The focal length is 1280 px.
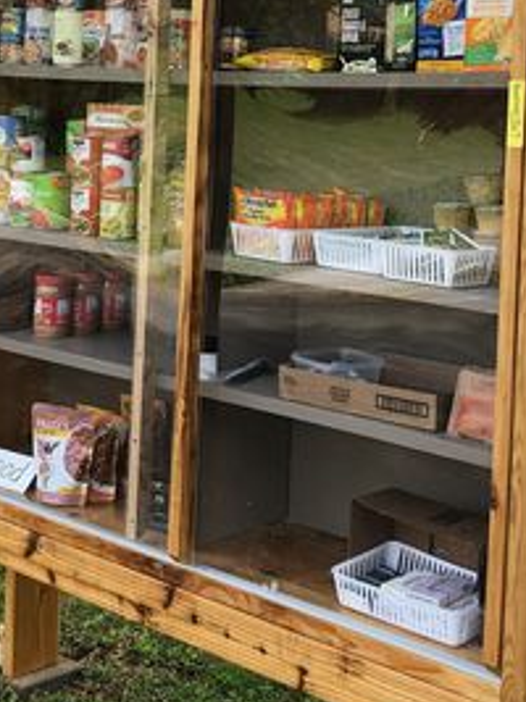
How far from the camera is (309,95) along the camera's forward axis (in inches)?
109

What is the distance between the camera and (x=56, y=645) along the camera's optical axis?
387 centimetres

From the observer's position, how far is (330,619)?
8.09ft

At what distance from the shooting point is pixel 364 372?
2.72m

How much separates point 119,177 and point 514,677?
147 cm

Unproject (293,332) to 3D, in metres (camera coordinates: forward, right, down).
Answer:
(2.83, 0.07, -0.04)

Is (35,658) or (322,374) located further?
(35,658)

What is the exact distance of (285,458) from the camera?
3.08 m

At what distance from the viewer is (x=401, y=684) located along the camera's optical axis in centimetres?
233

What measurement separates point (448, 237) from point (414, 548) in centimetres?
66

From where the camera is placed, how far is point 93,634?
13.7ft

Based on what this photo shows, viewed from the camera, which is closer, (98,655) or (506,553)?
(506,553)

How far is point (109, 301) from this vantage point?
3153 mm

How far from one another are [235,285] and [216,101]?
414 mm

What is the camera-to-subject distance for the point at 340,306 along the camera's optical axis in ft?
9.04

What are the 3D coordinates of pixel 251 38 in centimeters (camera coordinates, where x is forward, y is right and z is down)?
(264, -3, -66)

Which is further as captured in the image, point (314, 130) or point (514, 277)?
point (314, 130)

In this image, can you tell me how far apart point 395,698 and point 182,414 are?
74cm

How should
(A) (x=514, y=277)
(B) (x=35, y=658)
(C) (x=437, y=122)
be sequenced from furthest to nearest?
(B) (x=35, y=658)
(C) (x=437, y=122)
(A) (x=514, y=277)

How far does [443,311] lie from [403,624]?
596 mm

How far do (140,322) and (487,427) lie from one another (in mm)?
854

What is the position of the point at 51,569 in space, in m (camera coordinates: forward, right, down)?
(2.99, -0.48, 0.48)

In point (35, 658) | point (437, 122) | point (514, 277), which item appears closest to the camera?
point (514, 277)
